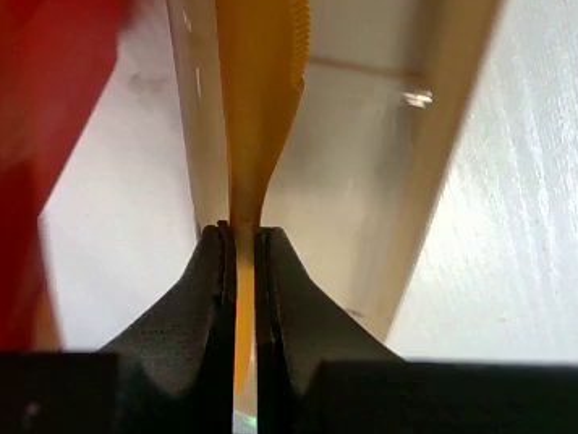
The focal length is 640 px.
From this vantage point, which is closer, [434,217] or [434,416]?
[434,416]

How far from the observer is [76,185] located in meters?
0.180

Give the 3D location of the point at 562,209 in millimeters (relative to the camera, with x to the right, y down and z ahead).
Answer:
(60, -2, 142)

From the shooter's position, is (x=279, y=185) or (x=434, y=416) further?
(x=279, y=185)

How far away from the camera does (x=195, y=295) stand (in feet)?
0.327

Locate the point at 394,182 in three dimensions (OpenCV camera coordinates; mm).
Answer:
(23, -8, 140)

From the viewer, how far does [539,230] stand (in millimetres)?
149

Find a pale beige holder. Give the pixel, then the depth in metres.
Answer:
(452, 97), 0.119 metres

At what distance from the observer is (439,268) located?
6.74 inches

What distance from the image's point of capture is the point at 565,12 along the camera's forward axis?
0.337ft

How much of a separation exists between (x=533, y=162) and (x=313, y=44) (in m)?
0.054

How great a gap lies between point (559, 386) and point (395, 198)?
11.2 centimetres

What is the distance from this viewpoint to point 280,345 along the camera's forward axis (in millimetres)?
81

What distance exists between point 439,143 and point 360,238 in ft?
0.127

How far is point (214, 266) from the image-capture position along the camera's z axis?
0.115 m

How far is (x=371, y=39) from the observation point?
0.111 metres

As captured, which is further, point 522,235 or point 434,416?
point 522,235

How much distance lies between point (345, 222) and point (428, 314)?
0.054 meters
